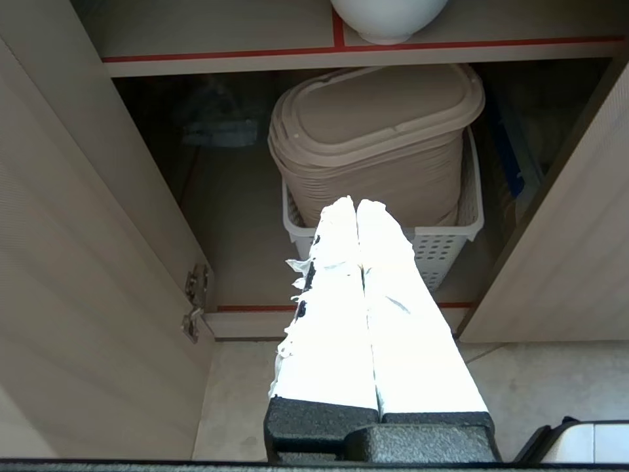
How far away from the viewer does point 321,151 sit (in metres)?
0.467

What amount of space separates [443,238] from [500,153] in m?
0.176

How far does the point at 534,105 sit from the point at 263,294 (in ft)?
1.711

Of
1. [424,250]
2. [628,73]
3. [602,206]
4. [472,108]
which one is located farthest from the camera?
[424,250]

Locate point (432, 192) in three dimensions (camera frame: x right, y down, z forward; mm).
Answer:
(156, -58, 561)

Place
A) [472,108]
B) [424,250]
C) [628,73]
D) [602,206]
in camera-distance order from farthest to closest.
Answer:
1. [424,250]
2. [472,108]
3. [602,206]
4. [628,73]

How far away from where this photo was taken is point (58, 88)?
0.343m

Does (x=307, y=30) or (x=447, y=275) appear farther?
(x=447, y=275)

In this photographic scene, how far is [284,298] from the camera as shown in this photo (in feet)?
2.370

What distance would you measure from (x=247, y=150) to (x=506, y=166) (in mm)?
536

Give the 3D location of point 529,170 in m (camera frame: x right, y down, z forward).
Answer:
(0.293, -0.090, 0.574)

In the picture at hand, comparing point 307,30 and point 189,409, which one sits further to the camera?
point 189,409

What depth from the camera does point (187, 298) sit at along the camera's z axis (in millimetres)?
598

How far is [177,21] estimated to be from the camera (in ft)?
1.416

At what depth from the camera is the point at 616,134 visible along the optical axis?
0.308 meters

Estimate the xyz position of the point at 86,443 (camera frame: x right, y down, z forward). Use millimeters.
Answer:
(-208, 189, 383)

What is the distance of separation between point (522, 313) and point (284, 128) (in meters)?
0.412

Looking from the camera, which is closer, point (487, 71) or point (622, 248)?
point (622, 248)

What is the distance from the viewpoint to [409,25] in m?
0.363

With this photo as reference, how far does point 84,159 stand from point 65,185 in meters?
0.036

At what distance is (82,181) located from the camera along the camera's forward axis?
1.216 feet

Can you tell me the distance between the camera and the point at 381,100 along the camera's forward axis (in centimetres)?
48.3

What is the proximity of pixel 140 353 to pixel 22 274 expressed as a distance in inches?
7.79
